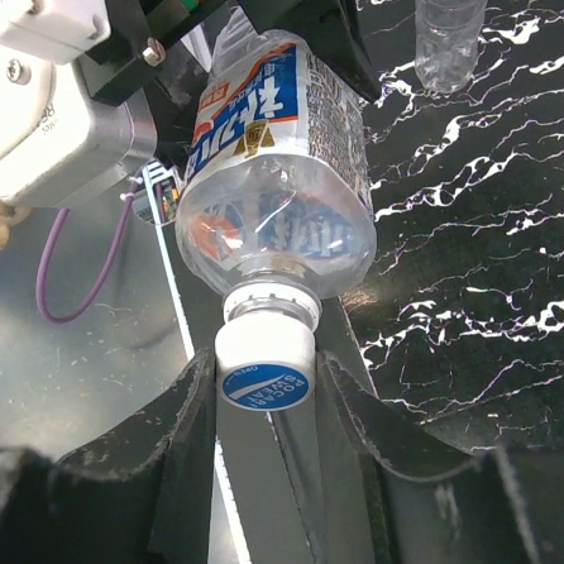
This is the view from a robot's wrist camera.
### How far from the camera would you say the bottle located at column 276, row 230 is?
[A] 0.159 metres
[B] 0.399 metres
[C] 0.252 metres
A

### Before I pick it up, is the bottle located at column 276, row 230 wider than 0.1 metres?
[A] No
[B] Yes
A

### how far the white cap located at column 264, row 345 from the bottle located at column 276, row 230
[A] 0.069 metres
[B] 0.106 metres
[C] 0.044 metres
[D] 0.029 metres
C

